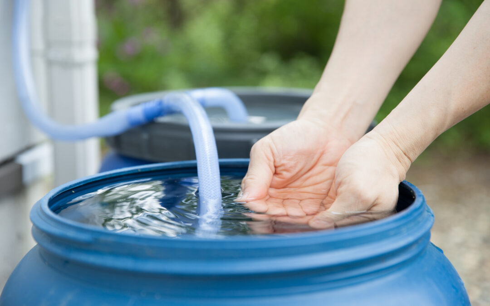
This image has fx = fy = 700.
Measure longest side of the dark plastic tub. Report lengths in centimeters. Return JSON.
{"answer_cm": 46.1}
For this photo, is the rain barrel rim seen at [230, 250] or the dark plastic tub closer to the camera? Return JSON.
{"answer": "rain barrel rim"}
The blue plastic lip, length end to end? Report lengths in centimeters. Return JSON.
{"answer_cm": 41.4}
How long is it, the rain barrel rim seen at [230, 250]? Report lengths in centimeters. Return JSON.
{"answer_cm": 40.2}
